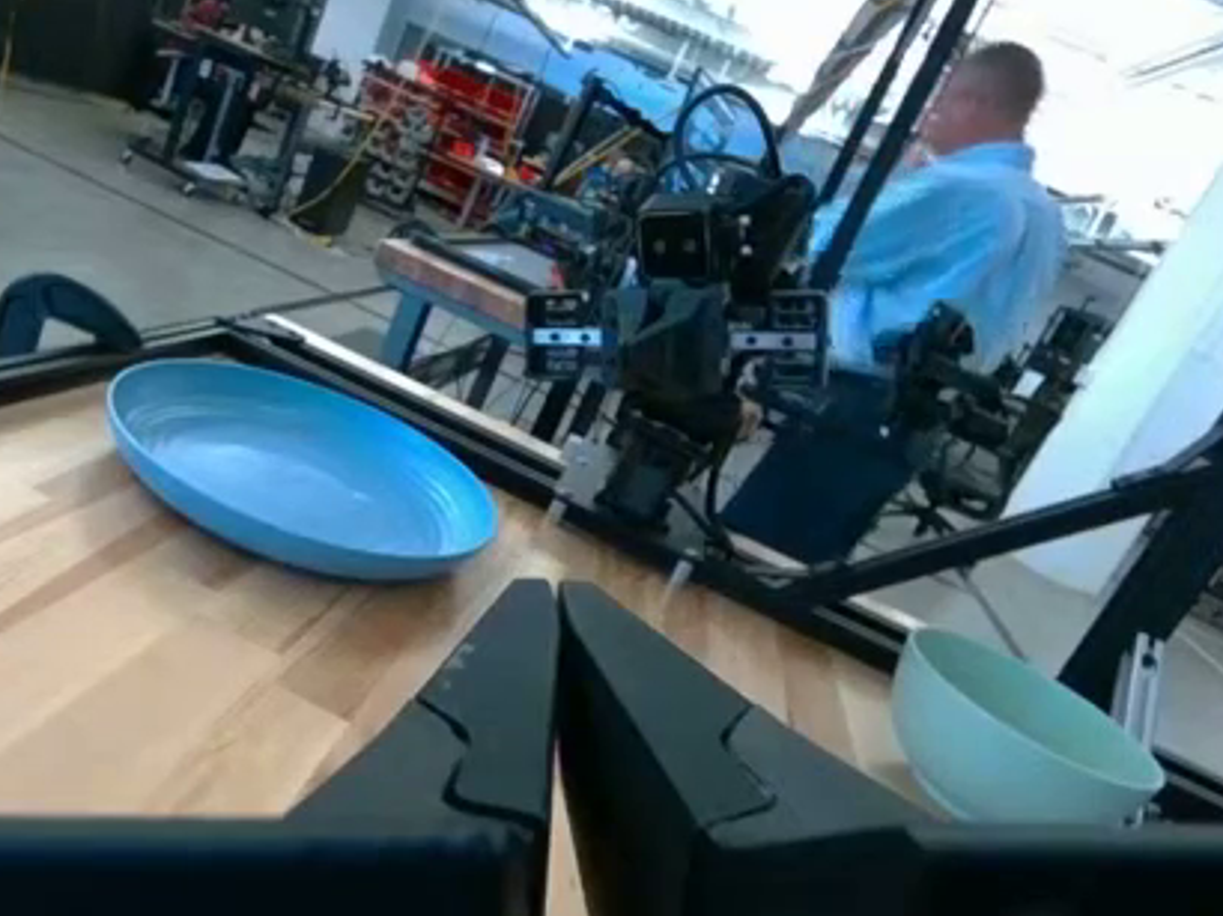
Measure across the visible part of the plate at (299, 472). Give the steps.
Actual size ≈ 24.3 cm
Opposite edges: (109, 410), (491, 538)
Apparent size = √((491 − 109)² + (538 − 410)²) = 403 px
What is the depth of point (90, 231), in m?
4.218
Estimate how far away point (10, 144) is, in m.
4.966
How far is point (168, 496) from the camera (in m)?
0.511
